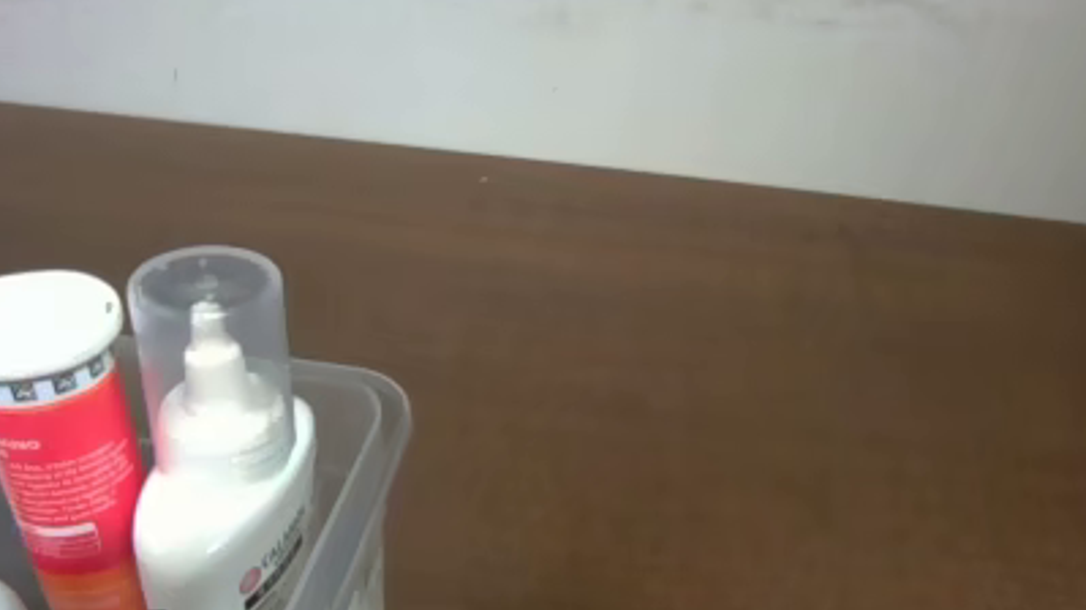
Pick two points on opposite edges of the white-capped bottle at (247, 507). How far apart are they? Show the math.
Actual size ~ 3.8 cm
Opposite edges: (137, 509), (311, 507)
Size in pixels = sqrt((311 - 137)**2 + (509 - 507)**2) = 174 px
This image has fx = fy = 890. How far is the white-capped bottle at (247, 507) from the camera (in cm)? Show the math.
Distance = focal length * actual size / size in pixels = 890 * 3.8 / 174 = 19.4 cm
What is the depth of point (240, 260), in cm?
19.2
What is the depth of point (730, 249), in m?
0.536
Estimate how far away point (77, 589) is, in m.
0.204
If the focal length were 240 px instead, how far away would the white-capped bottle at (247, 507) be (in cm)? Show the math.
Distance = focal length * actual size / size in pixels = 240 * 3.8 / 174 = 5.2 cm
